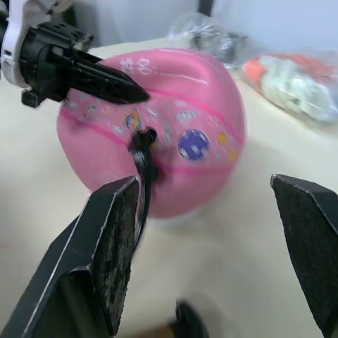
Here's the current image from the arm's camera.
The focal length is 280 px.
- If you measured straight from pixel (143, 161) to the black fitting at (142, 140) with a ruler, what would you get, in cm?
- 1.5 cm
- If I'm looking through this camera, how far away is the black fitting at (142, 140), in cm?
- 20.5 cm
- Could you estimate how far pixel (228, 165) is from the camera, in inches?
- 8.8 in
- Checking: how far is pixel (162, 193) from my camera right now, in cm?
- 22.2 cm
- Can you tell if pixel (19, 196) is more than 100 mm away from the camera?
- yes
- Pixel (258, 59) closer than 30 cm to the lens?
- no
